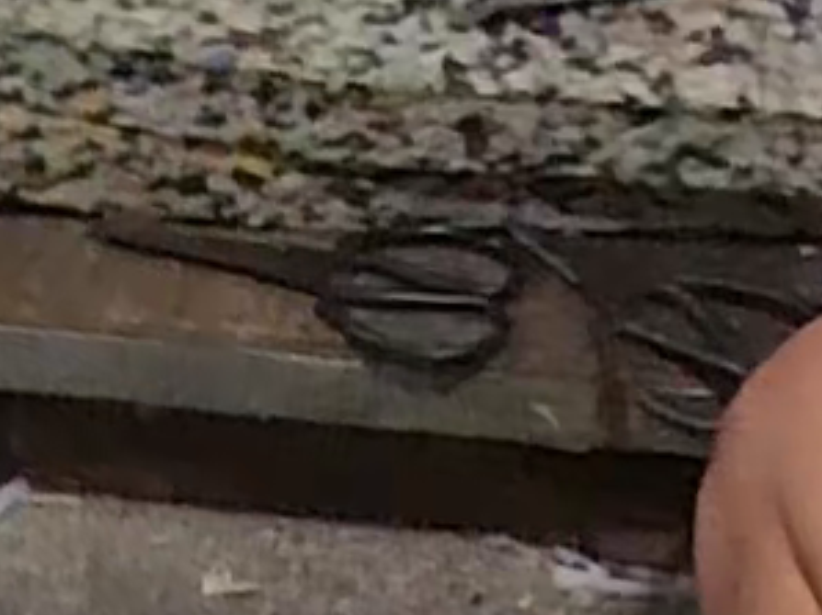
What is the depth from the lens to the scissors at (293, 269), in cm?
81.0
